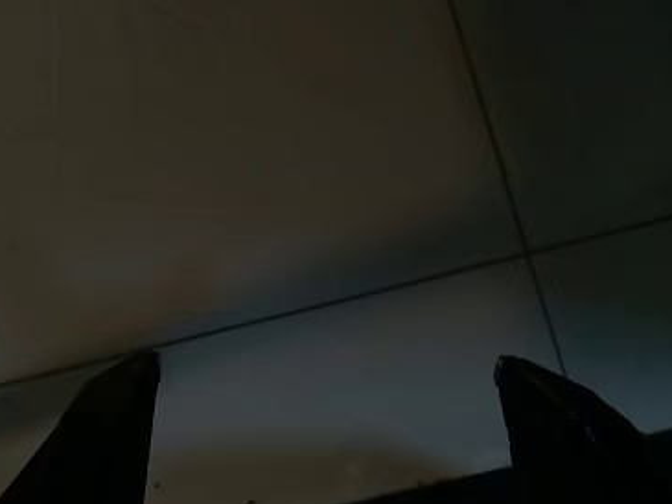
Input: Any idea how far the spot at 521,201 is from the spot at 474,30, in centimetres?
Output: about 14.5 centimeters
Input: Quick one: depth of the spot at 98,13, in centimetres?
Output: about 60.9 centimeters
Input: how far the spot at 153,159 from the spot at 284,438
Use centimetres.
Output: about 23.7 centimeters
Input: What's the depth to the spot at 284,438, in centimetres?
Output: about 54.7 centimeters
Input: distance from camera to the spot at 538,344, in centimetres?
Output: about 57.0 centimeters
Input: What's the range from the camera to the spot at 527,227, in centimetres?
Output: about 58.5 centimeters
Input: Estimate the distance that separates the spot at 98,13 and the spot at 538,344. Use centimetres.
Output: about 43.7 centimeters
Input: How far away does the spot at 521,201 sit from the point where this was shot, in centimetres?
Output: about 58.9 centimeters
